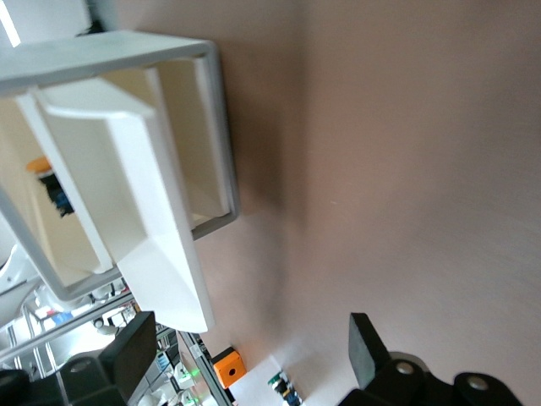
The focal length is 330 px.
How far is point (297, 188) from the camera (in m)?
0.395
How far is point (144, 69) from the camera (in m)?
0.383
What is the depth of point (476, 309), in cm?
25.7
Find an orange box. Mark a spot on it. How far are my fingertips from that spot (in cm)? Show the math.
Where the fingertips would meet: pixel (252, 330), depth ≈ 16.4 cm
Orange box: pixel (228, 364), depth ≈ 98.7 cm
Ahead = object depth - fingertip depth = 98.7 - 16.4 = 82.3 cm
Right of the fingertips ≈ -12.4 cm
Down from the fingertips ≈ 41.4 cm
Straight-line distance = √(ahead² + right² + down²) = √(82.3² + (-12.4)² + 41.4²) = 93.0 cm
